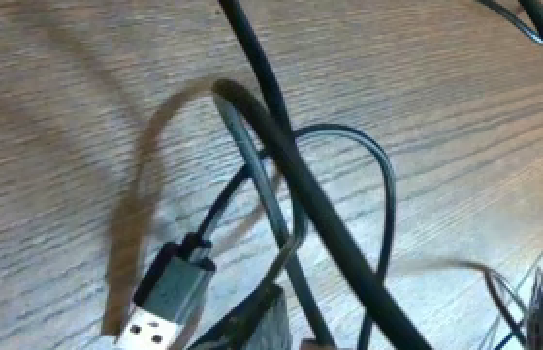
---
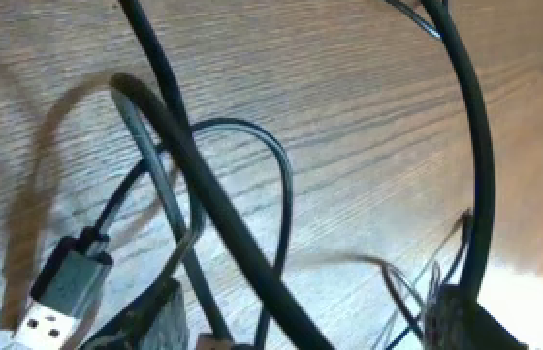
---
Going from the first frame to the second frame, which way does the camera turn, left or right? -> right
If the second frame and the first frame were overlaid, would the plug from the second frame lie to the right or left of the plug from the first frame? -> left
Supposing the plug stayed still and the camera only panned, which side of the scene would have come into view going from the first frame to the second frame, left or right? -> right
